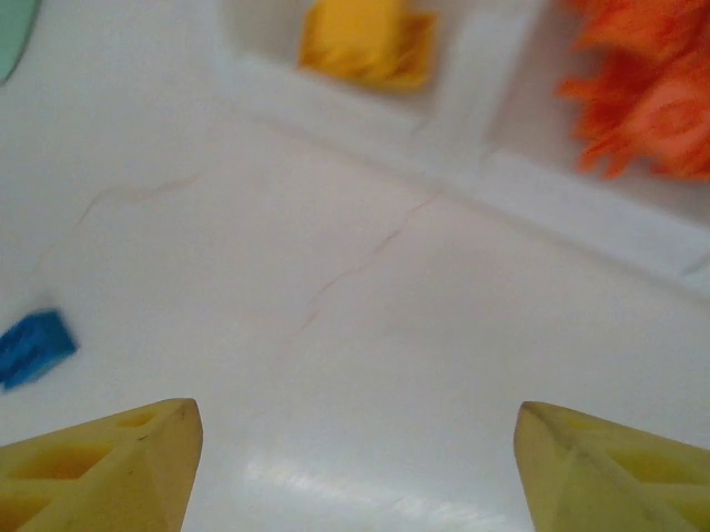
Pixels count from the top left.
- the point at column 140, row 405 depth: 10.7 in
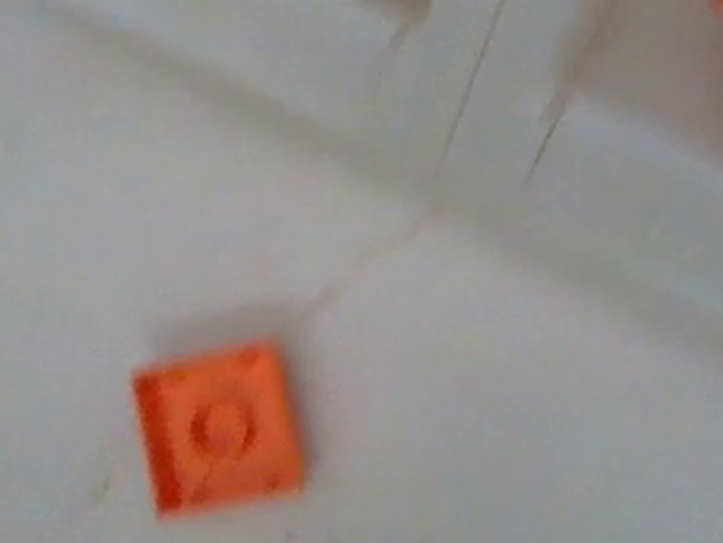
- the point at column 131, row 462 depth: 9.0 in
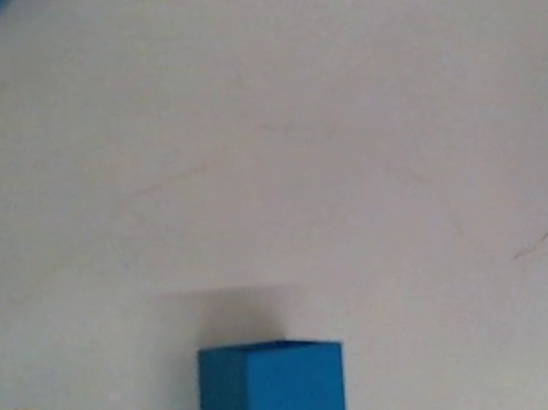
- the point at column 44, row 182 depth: 7.5 in
